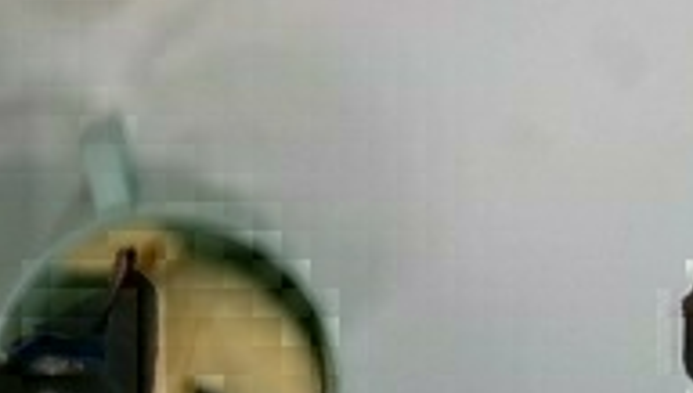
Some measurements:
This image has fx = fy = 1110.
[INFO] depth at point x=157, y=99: 42.2 cm
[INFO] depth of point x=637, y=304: 44.1 cm
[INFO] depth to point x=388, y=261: 43.1 cm
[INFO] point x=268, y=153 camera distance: 42.5 cm
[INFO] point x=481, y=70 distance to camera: 43.2 cm
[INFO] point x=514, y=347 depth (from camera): 43.7 cm
